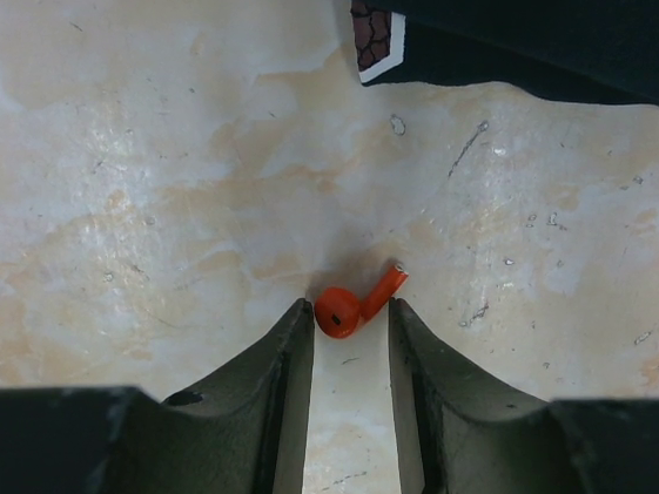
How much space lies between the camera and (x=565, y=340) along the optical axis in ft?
0.51

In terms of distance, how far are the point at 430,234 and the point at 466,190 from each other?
1.7cm

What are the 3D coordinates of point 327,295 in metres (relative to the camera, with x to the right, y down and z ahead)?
(-0.001, 0.016, 0.148)

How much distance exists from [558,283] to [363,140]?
0.08 m

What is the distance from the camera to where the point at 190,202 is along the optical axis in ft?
0.47

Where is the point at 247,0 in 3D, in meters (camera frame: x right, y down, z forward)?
(-0.022, -0.066, 0.124)

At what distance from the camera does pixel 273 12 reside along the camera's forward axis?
4.90 inches

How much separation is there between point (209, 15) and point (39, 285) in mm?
100

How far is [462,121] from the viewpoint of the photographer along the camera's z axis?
0.438 ft

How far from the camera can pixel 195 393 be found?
7.6 cm

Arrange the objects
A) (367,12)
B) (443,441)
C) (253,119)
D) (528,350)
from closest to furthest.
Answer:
(443,441)
(367,12)
(253,119)
(528,350)

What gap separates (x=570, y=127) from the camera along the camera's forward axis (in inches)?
5.25

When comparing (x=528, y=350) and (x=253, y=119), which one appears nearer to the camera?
(x=253, y=119)

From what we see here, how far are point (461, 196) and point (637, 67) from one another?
5.6 cm

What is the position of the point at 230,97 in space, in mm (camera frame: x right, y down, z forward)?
(-28, -42, 132)

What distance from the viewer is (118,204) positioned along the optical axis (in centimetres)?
14.2

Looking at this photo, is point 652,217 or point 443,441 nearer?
point 443,441

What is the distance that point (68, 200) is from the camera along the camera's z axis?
14.2cm

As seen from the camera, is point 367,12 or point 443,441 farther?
point 367,12

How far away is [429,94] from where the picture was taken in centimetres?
13.1

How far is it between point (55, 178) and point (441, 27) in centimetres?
11.7

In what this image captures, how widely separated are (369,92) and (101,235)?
0.305ft

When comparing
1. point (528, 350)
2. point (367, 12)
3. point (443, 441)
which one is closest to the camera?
point (443, 441)
